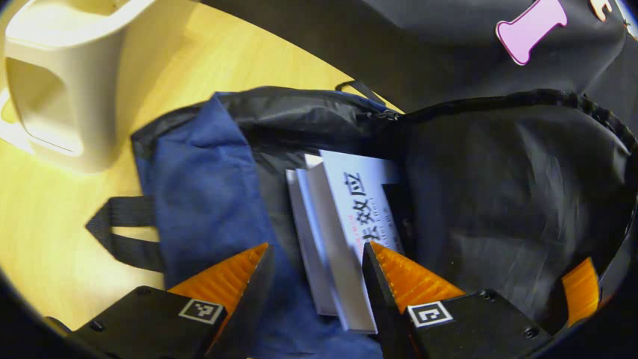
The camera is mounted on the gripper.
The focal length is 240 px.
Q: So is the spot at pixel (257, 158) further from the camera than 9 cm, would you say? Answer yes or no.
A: yes
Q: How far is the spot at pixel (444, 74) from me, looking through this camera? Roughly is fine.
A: 44 cm
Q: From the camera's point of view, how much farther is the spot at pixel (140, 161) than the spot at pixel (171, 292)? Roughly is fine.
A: 7 cm
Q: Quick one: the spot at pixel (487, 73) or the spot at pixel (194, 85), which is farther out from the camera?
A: the spot at pixel (487, 73)
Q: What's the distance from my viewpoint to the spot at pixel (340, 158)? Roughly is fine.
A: 18 cm
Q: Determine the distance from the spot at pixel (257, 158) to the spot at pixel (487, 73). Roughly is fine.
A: 55 cm
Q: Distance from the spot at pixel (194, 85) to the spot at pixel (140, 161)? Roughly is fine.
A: 14 cm
